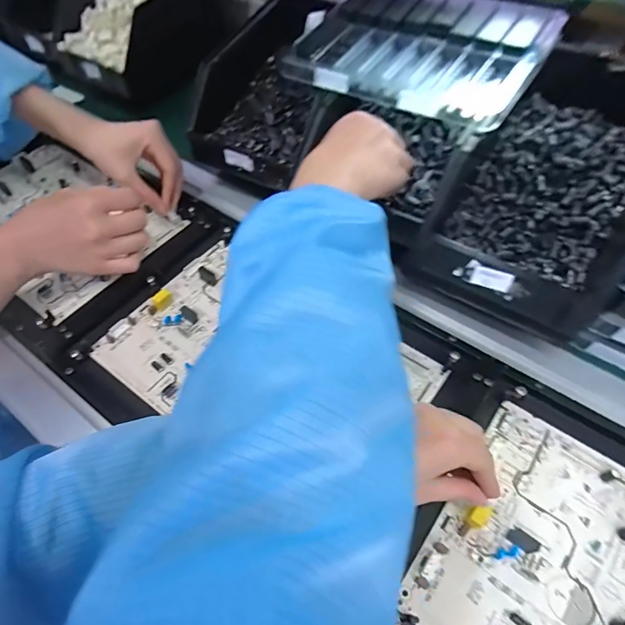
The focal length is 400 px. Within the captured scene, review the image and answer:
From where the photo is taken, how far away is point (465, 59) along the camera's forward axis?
1.411ft

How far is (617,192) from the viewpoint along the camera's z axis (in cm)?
42.3

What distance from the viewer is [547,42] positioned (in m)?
0.432

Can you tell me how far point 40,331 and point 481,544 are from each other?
1.410 ft

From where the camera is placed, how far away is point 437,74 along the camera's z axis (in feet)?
1.424

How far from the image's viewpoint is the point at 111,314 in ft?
1.306

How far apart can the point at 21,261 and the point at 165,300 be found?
0.429 ft

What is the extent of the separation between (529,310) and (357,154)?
7.82 inches

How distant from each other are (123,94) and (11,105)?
17.6 centimetres

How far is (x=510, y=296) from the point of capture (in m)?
0.380

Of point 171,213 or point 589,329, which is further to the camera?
point 171,213

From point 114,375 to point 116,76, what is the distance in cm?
42.0

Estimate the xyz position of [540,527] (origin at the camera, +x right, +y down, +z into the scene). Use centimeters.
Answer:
(16.8, 16.5, 30.7)

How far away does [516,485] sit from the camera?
1.069 feet

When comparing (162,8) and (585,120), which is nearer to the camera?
(585,120)

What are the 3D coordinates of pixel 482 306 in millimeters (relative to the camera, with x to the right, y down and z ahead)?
(152, 0, 398)

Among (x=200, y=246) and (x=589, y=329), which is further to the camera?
(x=200, y=246)

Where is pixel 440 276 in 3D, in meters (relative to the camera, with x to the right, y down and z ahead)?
(0.115, -0.028, 0.401)

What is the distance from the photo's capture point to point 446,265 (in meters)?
0.397

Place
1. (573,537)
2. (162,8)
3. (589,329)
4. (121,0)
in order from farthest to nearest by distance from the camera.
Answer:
(121,0) > (162,8) > (589,329) > (573,537)

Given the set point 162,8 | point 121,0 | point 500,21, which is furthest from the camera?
point 121,0

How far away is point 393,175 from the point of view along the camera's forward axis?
37.4 centimetres

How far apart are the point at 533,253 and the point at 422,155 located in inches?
5.82
